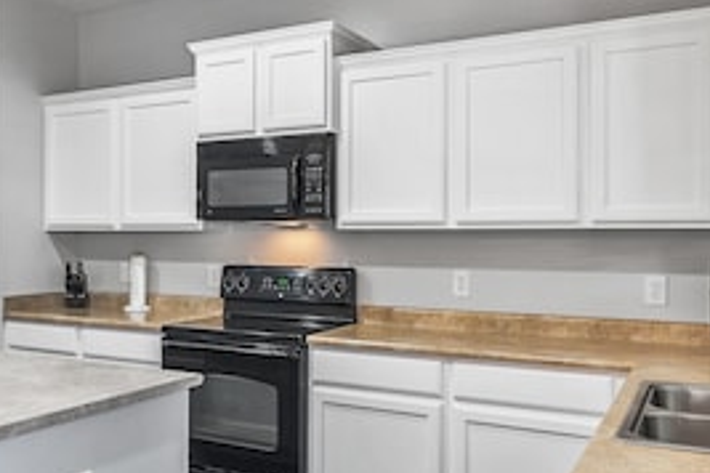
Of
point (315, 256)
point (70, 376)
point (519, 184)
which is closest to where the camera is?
point (70, 376)

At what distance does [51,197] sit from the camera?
15.6 ft

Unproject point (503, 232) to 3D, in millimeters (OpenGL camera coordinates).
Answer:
(629, 23, -3906)

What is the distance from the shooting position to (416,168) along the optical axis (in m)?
3.77

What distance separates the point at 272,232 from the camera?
14.5 feet

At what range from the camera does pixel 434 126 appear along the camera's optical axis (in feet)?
12.2

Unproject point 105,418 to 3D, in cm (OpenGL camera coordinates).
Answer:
(-67, -49, -220)

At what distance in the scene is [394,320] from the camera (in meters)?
4.11

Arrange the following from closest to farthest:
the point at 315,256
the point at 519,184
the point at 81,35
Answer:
the point at 519,184 → the point at 315,256 → the point at 81,35

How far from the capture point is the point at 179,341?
12.7 ft

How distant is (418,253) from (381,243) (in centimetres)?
19

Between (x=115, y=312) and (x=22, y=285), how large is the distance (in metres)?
0.57

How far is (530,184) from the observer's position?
3.59 meters

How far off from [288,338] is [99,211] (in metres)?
1.61

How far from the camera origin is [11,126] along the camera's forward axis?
4539 millimetres

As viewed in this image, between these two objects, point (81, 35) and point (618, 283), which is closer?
point (618, 283)

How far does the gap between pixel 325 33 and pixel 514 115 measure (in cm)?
91

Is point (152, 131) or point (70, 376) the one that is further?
point (152, 131)

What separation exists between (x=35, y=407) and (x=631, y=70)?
253 cm

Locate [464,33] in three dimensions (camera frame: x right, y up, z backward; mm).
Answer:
(478, 941, -4006)

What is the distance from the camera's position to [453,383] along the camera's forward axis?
3.38 m

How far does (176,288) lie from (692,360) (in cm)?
264
